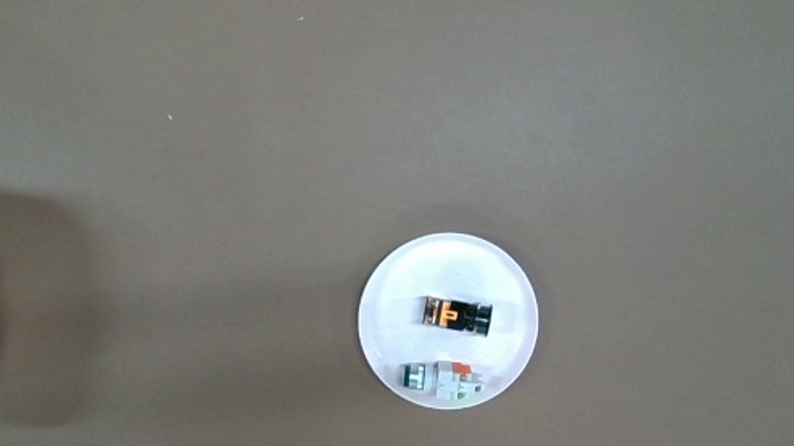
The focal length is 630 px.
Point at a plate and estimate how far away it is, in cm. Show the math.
Pixel: (451, 266)
Edge pixels: (358, 322), (537, 322)
Size in the image = 537 - 358 = 179 px
Actual size: about 18.5 cm
Distance = focal length * actual size / size in the image = 630 * 18.5 / 179 = 65.1 cm
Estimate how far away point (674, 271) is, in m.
0.64
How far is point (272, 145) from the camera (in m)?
0.64
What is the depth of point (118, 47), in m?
0.64
